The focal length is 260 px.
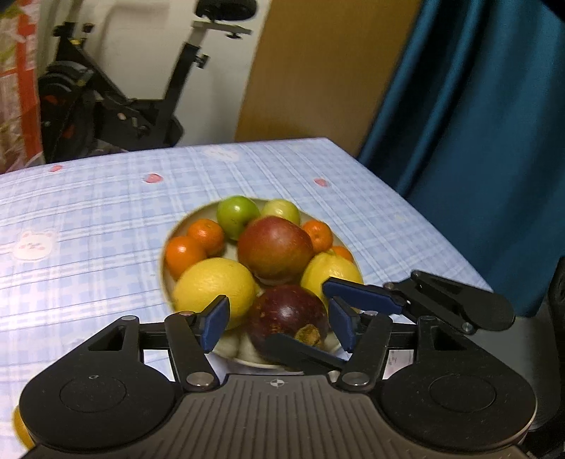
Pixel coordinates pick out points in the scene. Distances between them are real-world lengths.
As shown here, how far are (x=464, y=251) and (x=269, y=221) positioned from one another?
1.485 ft

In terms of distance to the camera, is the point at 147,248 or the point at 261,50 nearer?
the point at 147,248

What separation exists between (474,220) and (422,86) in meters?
0.344

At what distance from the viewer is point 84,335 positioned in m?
0.161

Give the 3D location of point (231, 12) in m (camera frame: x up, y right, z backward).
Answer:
(0.706, -0.156, -0.596)

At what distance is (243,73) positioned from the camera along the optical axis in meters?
1.046

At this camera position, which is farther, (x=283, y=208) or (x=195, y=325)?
(x=283, y=208)

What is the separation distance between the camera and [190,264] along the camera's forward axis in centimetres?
20.8

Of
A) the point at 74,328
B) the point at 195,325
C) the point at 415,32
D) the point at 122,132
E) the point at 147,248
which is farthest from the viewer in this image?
the point at 122,132

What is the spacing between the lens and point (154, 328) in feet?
0.301

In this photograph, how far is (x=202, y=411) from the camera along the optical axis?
47mm

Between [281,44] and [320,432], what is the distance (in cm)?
62.5

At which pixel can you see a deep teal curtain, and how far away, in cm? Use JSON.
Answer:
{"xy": [476, 123], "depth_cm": 37.3}

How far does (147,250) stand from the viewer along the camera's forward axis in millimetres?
244

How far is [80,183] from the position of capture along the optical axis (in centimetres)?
28.3

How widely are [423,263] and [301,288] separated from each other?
257mm

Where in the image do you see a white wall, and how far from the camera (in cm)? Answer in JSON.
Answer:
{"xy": [148, 46], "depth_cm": 86.6}

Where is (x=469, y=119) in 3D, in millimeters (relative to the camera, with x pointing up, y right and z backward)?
(233, 367, -385)

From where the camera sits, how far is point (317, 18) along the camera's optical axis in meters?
0.423

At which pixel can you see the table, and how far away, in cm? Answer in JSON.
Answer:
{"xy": [105, 219], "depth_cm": 25.3}
